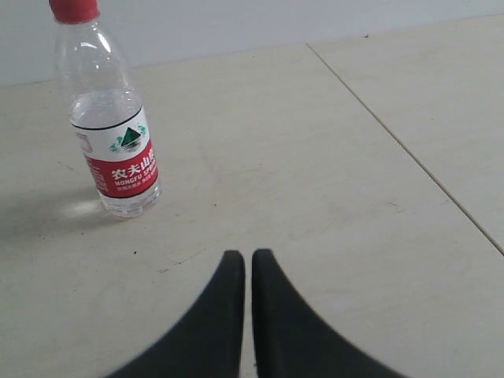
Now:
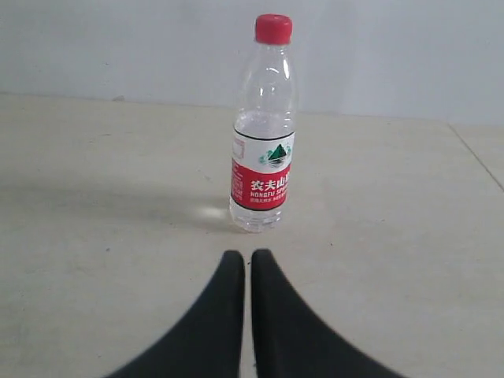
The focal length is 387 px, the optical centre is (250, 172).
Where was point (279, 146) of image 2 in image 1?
[128, 129]
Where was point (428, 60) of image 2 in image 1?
out of view
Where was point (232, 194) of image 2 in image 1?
[98, 187]
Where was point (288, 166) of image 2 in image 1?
[148, 143]
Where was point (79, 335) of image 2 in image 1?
out of view
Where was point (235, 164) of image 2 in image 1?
[87, 158]
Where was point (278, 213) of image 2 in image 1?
[156, 188]
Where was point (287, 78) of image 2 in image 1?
[109, 51]
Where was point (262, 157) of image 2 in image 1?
[113, 146]
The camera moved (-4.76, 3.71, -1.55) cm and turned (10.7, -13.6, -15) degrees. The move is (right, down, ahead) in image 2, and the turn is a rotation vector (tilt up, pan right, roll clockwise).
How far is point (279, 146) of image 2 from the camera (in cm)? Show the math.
In image 1: (128, 129)
Lens distortion: small
Corrected for the turn = (128, 129) rotated by (-10.7, 13.6, 15) degrees = (229, 184)
Disparity in x = 229 - 279 = -50 px
Pixels from centre = 229 - 250 = -21 px
Depth = (focal length * move right - pixels from centre * move ahead) / disparity = (387 * (-4.76) - (-21) * (-1.55)) / (-50) = (-1842.12 - 32.55) / (-50) = -1874.67 / (-50) = 37.5 cm
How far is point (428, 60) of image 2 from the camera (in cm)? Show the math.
In image 1: out of view, so can't triangulate
Estimated depth: about 64.2 cm
